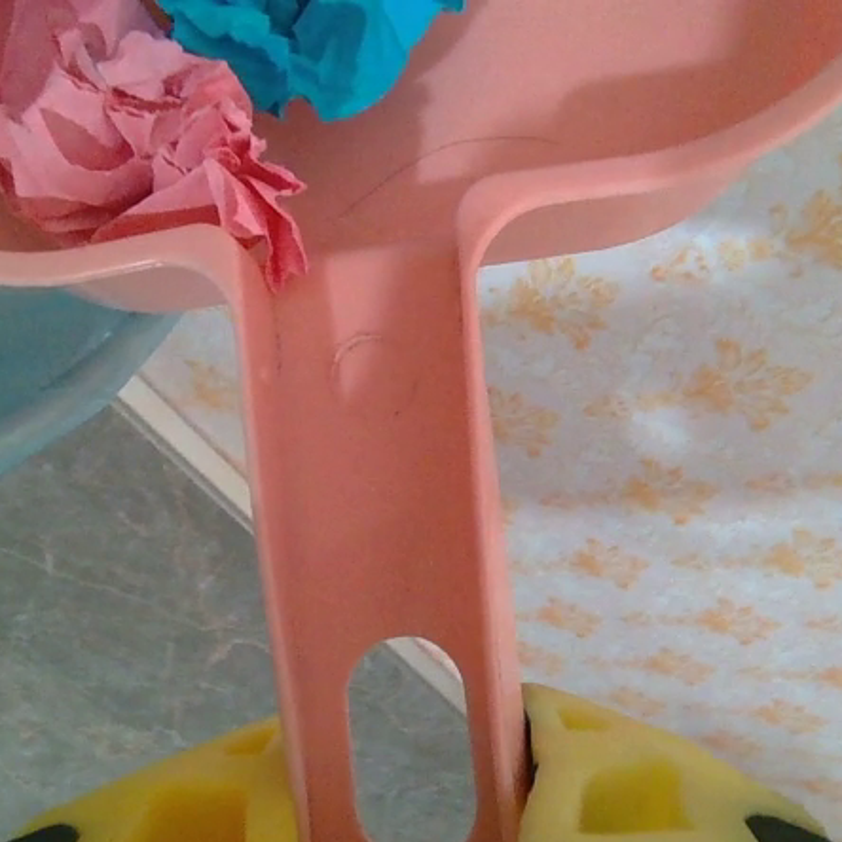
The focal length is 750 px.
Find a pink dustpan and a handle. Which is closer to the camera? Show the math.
Pink dustpan: pixel (547, 128), depth ≈ 11.2 cm
Handle: pixel (374, 475), depth ≈ 8.3 cm
Comparison: 8.3 < 11.2
Closer to the camera: handle
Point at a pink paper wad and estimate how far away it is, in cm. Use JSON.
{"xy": [112, 133], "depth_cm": 10.9}
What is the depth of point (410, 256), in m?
0.08
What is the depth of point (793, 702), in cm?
55.4
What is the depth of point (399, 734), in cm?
65.2
